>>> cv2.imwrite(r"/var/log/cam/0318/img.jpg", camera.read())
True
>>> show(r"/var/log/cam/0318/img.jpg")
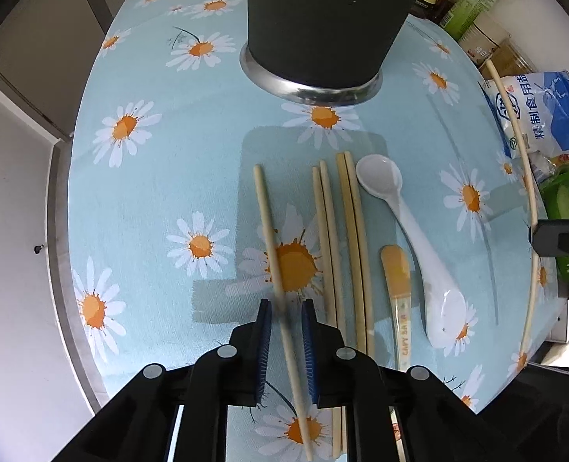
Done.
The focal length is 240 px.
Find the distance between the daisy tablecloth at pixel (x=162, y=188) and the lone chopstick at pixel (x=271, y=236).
7.5 centimeters
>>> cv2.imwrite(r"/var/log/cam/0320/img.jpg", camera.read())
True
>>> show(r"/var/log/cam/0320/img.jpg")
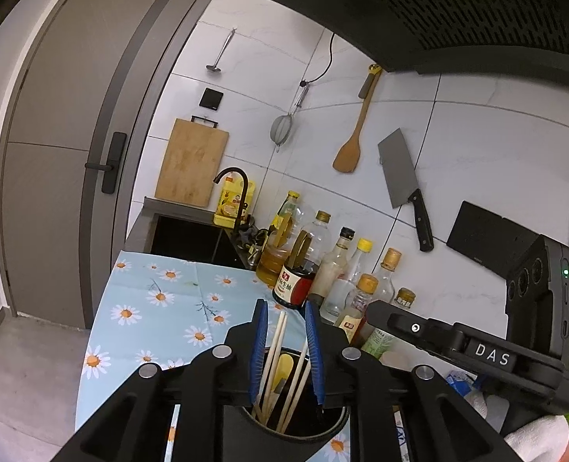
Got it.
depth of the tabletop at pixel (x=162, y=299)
45.0 centimeters
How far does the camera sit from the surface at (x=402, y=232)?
45.9 centimeters
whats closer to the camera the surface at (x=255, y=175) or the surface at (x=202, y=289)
The surface at (x=202, y=289)
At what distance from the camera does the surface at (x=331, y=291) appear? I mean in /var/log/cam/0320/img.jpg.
51.1 centimeters
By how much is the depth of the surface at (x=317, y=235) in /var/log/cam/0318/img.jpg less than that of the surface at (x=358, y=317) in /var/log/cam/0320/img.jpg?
26.9 centimeters
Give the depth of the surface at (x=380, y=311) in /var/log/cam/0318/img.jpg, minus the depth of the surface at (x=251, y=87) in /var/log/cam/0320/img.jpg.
-84.3 centimeters
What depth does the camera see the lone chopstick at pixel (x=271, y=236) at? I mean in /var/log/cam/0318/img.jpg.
13.4 centimeters
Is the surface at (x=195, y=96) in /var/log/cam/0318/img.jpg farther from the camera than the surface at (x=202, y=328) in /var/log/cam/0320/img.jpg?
No
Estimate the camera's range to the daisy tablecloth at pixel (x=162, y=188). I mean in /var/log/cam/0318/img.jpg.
13.5 centimeters
